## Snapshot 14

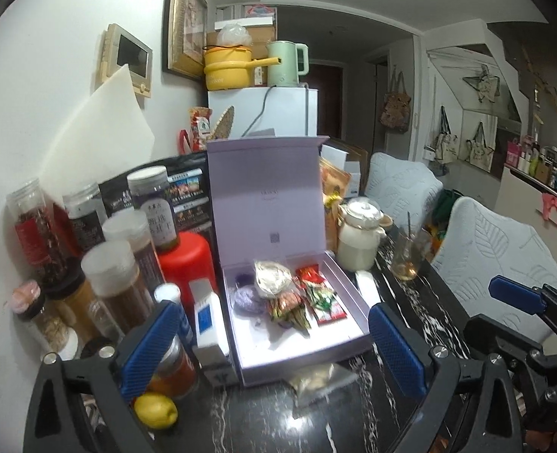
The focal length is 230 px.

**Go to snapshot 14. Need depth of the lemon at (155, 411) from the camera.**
18.7 cm

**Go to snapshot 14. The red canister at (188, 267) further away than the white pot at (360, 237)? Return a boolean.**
False

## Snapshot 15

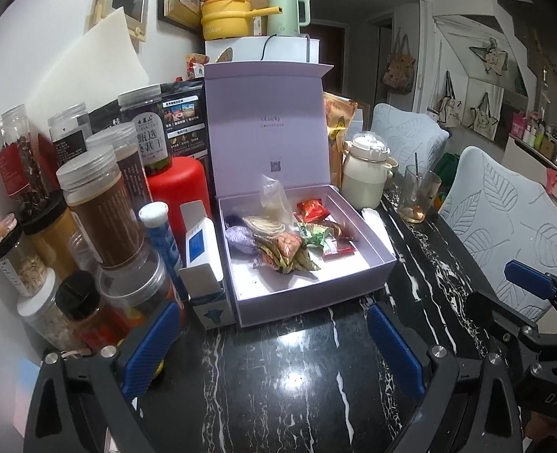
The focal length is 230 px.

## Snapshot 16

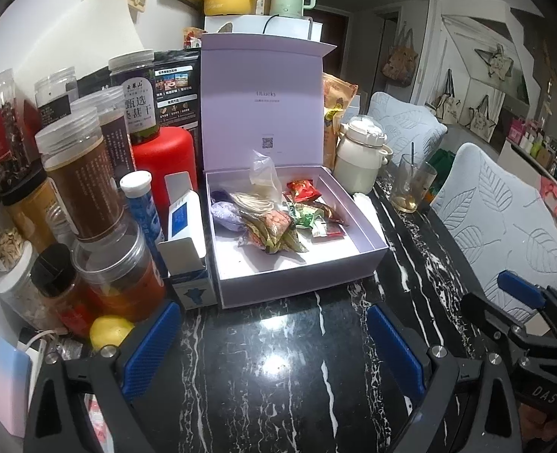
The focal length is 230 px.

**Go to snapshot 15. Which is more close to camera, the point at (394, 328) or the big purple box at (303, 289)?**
The point at (394, 328)

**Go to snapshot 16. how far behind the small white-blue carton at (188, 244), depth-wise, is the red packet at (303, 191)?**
21.8 cm

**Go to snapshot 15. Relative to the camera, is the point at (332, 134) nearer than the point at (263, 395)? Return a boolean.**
False

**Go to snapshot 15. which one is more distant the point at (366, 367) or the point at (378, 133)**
The point at (378, 133)

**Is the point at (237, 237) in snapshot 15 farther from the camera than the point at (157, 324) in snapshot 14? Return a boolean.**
True

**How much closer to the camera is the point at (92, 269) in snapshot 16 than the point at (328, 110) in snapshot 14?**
338.4 cm

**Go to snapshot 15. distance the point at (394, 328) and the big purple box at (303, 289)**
18.1 cm

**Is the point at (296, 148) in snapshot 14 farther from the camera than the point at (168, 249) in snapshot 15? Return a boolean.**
True

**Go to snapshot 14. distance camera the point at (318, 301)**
41.0 cm

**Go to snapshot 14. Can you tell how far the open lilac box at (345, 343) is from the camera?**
29.2 cm

